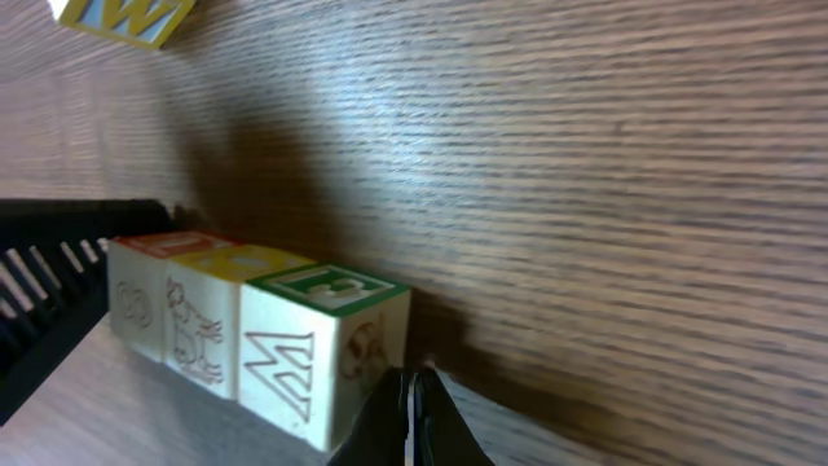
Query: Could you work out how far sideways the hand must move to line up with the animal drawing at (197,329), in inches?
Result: 2.0 in left.
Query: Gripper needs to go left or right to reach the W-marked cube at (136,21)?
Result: Left.
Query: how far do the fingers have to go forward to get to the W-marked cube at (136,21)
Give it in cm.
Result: ~7.4 cm.
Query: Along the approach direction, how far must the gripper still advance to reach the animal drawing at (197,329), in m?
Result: ~0.010 m.
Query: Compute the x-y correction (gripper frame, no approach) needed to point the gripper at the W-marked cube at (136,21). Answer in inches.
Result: 3.4 in left; 3.0 in up.
